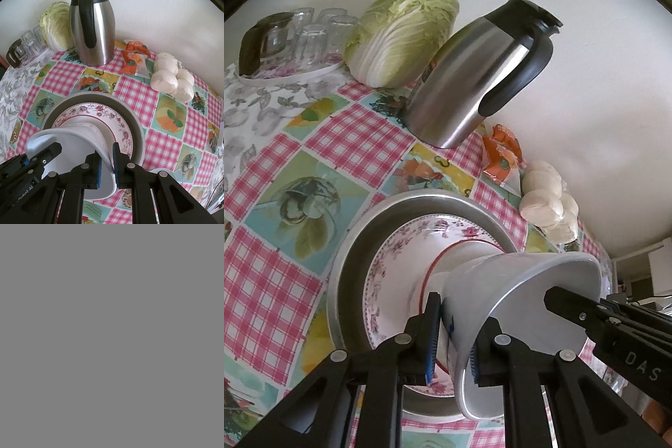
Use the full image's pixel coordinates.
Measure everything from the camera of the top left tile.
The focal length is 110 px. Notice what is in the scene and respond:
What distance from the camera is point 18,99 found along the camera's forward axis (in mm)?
284

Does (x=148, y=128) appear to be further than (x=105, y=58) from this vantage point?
No

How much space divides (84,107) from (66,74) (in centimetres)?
16.7

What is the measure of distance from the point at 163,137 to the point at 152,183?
0.769 ft

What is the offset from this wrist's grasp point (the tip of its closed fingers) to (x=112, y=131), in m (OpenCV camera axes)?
(0.007, 0.001, 0.109)

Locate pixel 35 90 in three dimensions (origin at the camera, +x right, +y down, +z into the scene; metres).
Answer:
(-0.262, -0.080, 0.294)

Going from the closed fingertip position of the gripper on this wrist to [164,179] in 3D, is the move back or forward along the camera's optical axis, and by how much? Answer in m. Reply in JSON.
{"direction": "back", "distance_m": 0.068}

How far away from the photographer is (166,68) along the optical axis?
9.90 inches

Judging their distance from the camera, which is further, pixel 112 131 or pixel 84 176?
pixel 112 131

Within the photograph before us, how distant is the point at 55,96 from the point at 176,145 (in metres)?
0.391

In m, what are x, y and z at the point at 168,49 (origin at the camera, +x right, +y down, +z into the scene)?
(0.236, -0.262, 0.334)

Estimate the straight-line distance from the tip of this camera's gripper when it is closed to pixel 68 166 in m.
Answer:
0.075

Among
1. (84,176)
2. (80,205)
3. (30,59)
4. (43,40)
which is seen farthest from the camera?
(30,59)

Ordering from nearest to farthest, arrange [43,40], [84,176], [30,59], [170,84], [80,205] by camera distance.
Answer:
[80,205] → [84,176] → [170,84] → [43,40] → [30,59]

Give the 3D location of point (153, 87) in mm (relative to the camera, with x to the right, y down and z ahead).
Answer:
(122, -73, 288)

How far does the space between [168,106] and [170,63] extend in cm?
13.2

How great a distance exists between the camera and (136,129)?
21.6 centimetres

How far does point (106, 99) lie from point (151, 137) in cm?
15.6

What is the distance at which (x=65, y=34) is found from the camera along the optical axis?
25.4 cm

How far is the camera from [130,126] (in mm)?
218

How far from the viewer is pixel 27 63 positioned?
1.102 feet

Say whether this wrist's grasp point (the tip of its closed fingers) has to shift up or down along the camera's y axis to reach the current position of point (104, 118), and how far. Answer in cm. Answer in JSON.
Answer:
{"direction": "up", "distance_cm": 2.8}

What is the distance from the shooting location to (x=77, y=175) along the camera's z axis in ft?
0.208

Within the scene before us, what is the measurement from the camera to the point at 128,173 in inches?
2.84

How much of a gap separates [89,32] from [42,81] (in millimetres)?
252

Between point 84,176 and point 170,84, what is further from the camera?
point 170,84

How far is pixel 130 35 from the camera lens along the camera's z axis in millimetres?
351
